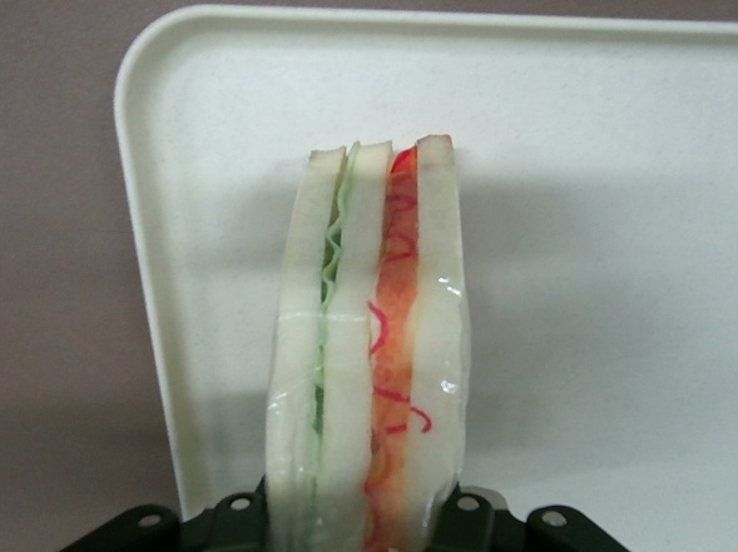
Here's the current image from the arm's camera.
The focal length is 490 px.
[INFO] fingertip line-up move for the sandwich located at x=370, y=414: 4 mm to the right / 35 mm up.
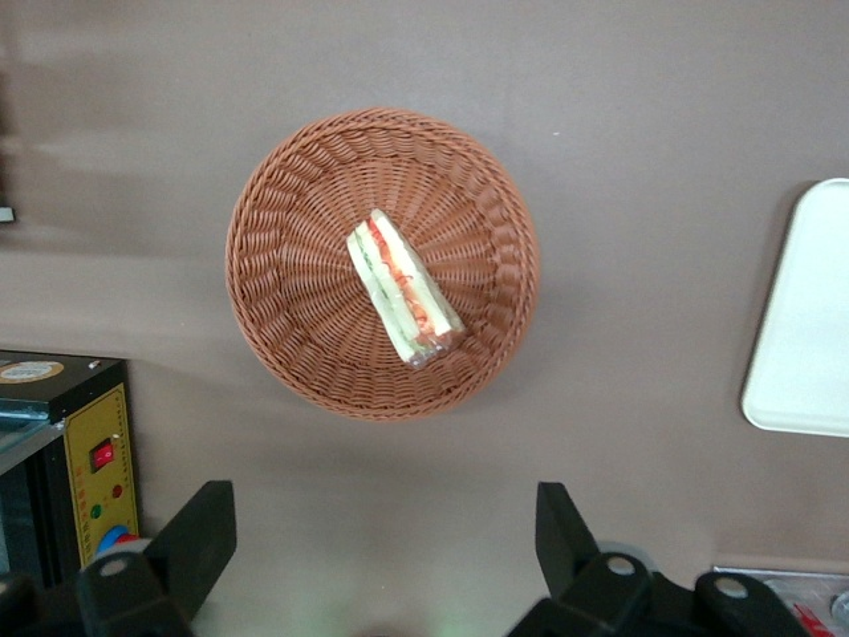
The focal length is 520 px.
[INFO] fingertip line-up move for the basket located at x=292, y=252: 123 mm to the left / 65 mm up.
